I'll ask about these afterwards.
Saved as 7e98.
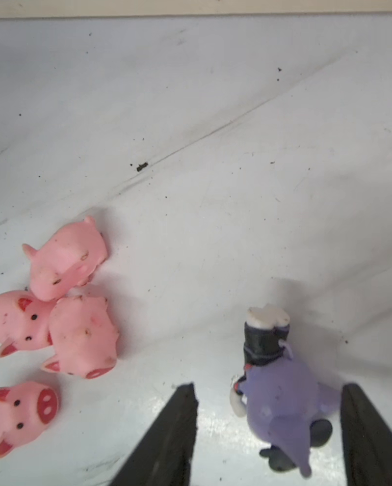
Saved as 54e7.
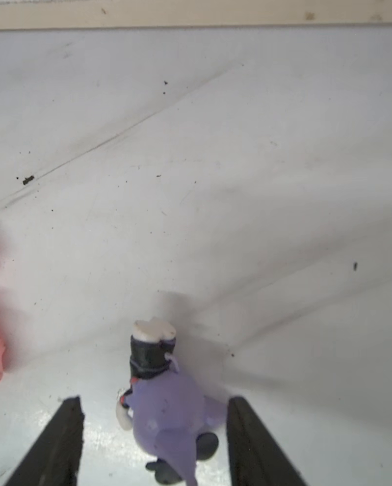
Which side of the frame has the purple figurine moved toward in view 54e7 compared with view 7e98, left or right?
left
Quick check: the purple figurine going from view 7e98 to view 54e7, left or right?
left
